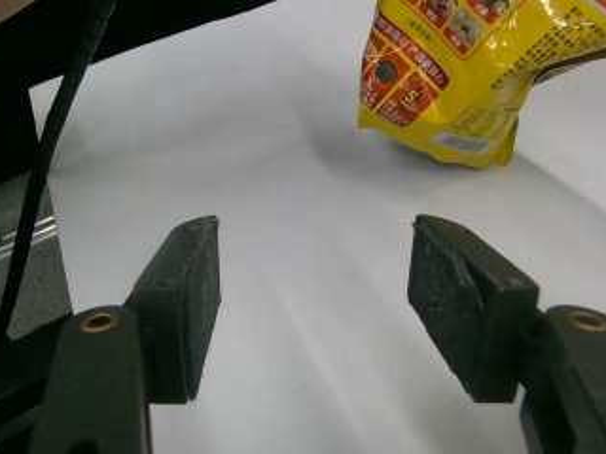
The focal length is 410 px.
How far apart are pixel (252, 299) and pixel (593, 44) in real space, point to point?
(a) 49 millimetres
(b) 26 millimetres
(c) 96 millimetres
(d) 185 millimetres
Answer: d
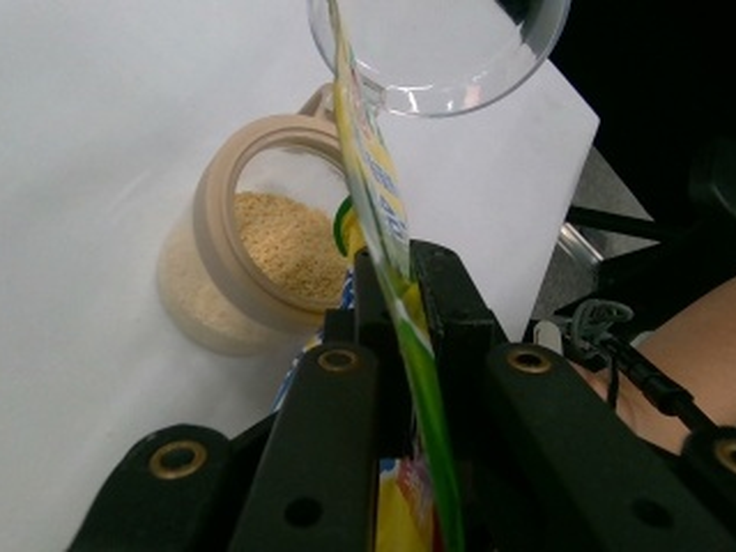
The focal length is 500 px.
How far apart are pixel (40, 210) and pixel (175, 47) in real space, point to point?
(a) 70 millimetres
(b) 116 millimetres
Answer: b
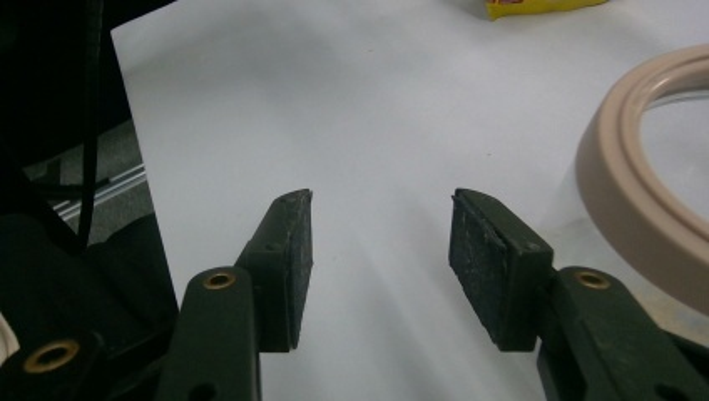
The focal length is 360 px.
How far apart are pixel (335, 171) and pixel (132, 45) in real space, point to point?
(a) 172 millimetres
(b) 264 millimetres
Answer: b
